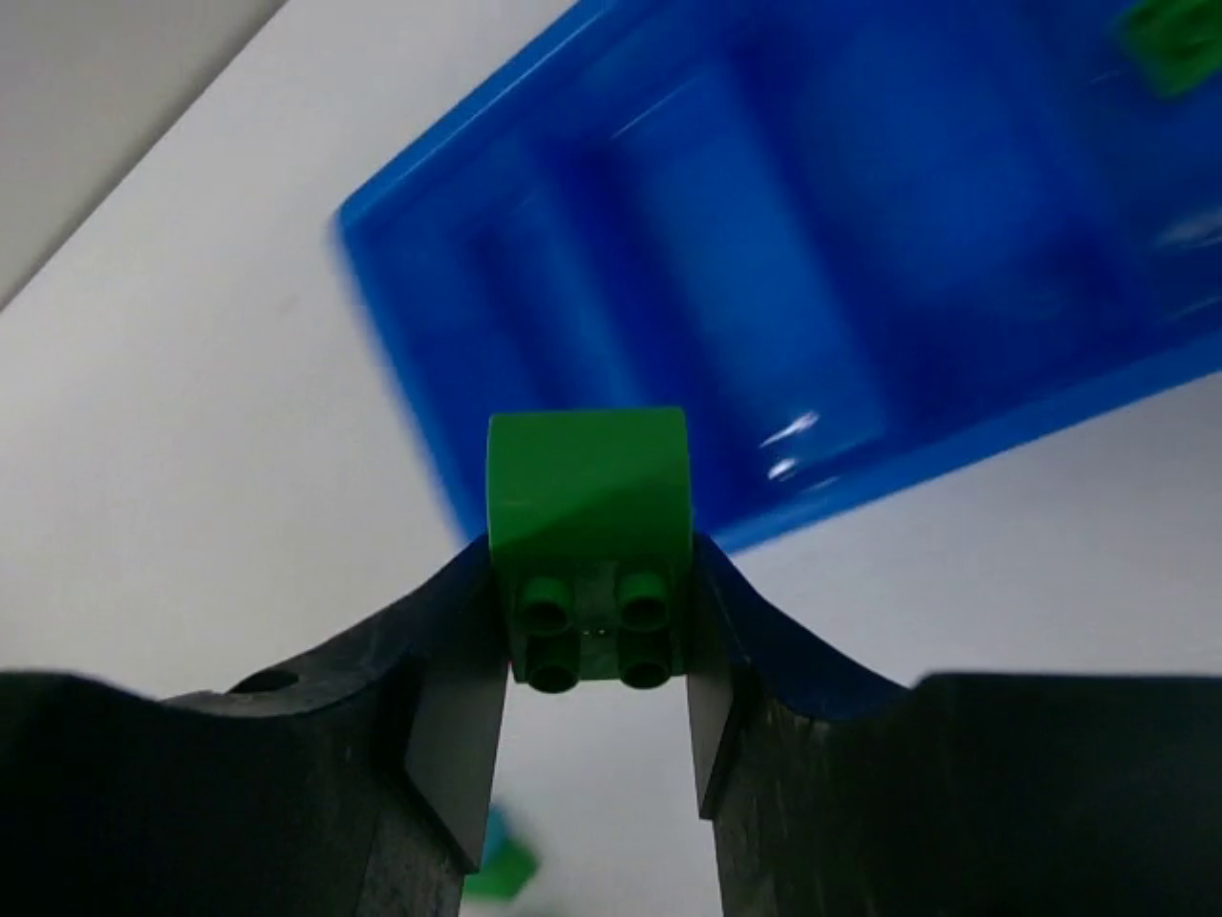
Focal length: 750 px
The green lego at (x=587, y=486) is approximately 3.3 centimetres in width.
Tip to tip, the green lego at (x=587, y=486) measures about 4.7 centimetres.
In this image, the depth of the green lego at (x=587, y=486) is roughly 12.2 centimetres.
